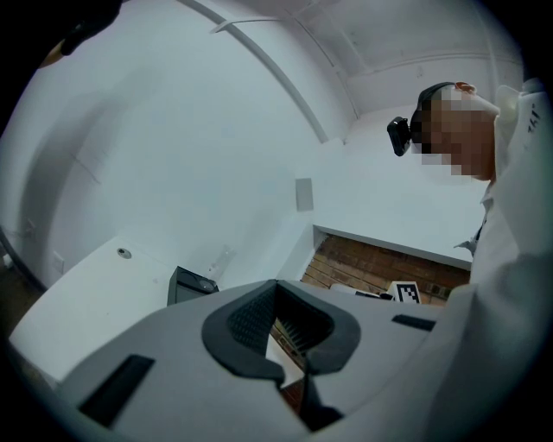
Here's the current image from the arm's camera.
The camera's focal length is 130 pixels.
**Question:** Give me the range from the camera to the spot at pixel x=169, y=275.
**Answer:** approximately 49 cm

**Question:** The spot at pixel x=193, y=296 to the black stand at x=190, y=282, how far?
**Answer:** approximately 7 cm

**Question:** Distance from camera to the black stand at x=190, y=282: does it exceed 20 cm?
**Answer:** yes

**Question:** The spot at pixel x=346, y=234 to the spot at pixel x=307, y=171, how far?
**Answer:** approximately 50 cm

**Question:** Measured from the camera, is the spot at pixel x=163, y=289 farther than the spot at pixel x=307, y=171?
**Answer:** no

